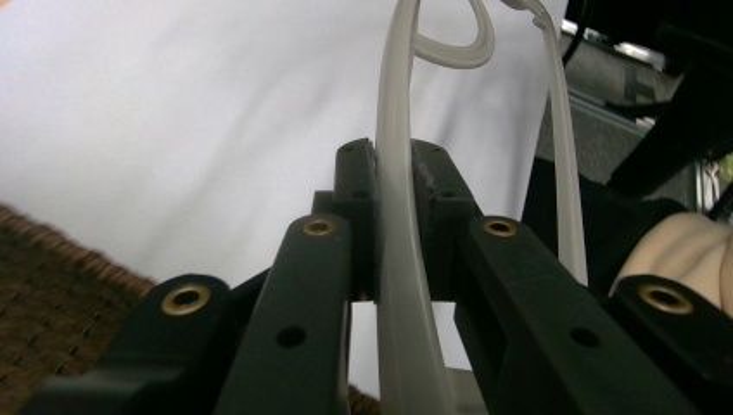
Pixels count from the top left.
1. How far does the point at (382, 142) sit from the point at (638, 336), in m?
0.070
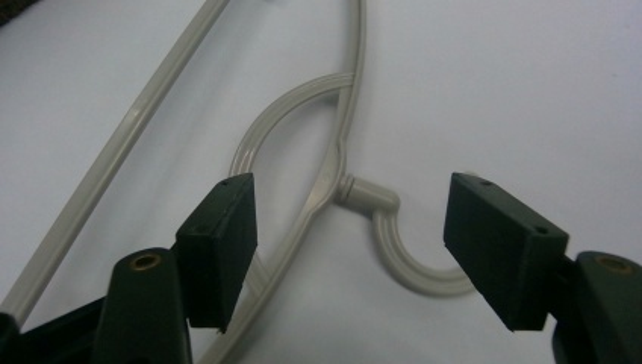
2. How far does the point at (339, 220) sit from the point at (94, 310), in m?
0.114
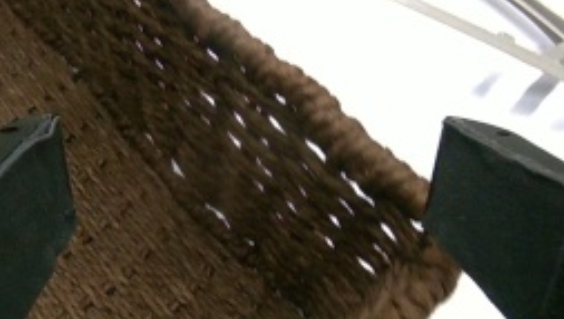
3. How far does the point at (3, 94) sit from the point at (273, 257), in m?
0.169
